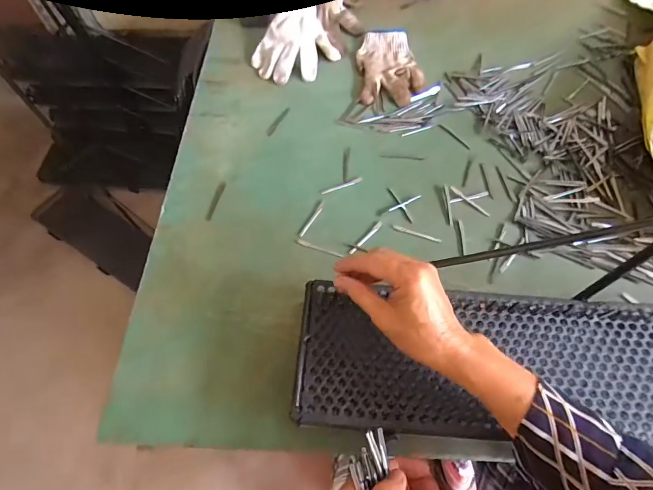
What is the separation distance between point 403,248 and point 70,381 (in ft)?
3.078

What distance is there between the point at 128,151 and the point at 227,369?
1.047 m

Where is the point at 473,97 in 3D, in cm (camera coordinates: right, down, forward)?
(25.1, -25.3, 65.8)

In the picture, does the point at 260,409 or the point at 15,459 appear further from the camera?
the point at 15,459

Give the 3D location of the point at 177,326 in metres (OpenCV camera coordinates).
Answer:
(-0.178, 0.097, 0.461)

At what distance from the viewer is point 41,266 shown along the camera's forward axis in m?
1.353

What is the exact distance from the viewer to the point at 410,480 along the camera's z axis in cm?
33.5

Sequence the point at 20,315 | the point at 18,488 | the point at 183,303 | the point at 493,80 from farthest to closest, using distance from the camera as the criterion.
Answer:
the point at 20,315 > the point at 18,488 > the point at 493,80 > the point at 183,303

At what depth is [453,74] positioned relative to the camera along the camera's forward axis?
0.694 metres

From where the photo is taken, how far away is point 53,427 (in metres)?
0.937

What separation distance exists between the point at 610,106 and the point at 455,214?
36.8cm

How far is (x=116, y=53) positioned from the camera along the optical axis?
1158 mm

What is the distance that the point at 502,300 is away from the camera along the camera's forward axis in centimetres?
41.6

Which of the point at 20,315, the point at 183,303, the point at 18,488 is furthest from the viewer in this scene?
the point at 20,315

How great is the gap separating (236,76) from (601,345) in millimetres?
671

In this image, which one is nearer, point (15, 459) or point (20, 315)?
point (15, 459)

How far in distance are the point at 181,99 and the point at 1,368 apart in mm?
1108

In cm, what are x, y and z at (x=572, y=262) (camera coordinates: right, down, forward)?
(33.1, 2.3, 51.8)

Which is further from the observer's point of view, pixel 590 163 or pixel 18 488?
pixel 18 488

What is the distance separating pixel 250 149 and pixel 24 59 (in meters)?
1.023

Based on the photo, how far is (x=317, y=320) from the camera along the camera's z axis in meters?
0.412

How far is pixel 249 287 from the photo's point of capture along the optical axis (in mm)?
496

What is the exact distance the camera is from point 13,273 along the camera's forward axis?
4.301ft
